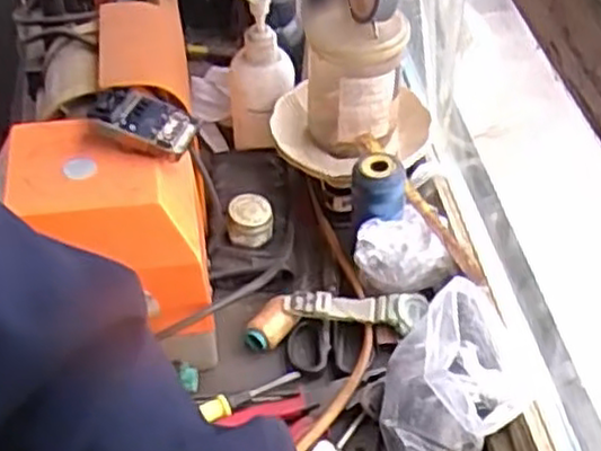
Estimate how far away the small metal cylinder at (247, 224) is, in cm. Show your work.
Endpoints: (250, 193), (250, 248)
Physical size: about 4.7 cm
Size in pixels = 248 - 193 = 55 px
Focal length: about 810 px
Distance from the camera = focal length * physical size / size in pixels = 810 * 4.7 / 55 = 69.2 cm
